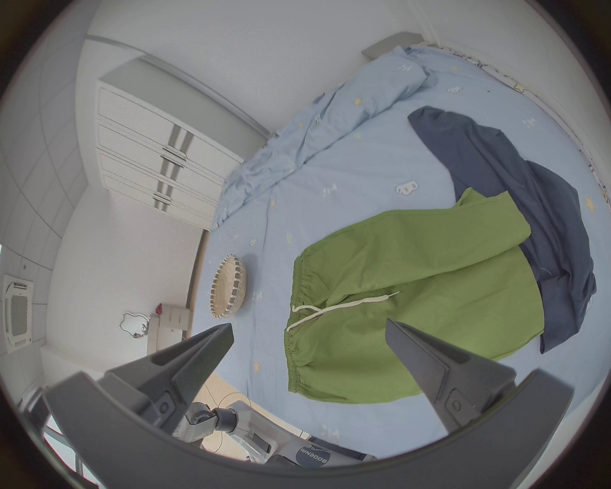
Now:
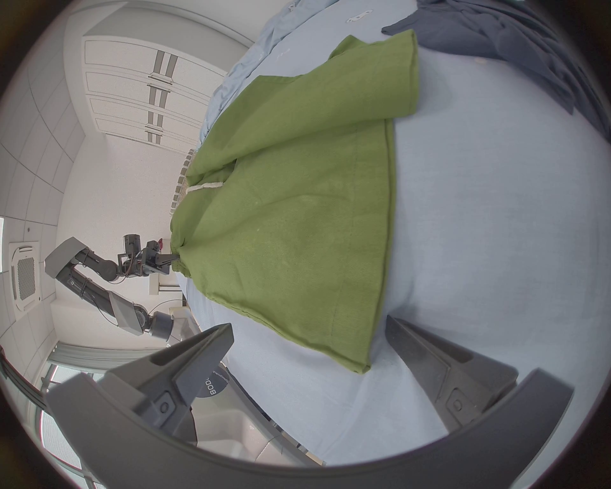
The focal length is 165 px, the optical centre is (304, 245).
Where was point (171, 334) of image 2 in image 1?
[236, 428]
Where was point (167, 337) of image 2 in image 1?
[234, 430]
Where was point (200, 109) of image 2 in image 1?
[212, 187]
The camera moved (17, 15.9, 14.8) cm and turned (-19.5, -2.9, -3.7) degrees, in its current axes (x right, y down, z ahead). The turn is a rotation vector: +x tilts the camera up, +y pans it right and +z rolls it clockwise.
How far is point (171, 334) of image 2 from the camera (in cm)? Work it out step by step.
Match in image 1: (236, 428)
Lens distortion: too large to triangulate
Depth ≈ 36.5 cm
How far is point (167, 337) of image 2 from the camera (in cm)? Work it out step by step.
Match in image 1: (234, 430)
Lens distortion: too large to triangulate
Depth ≈ 36.0 cm
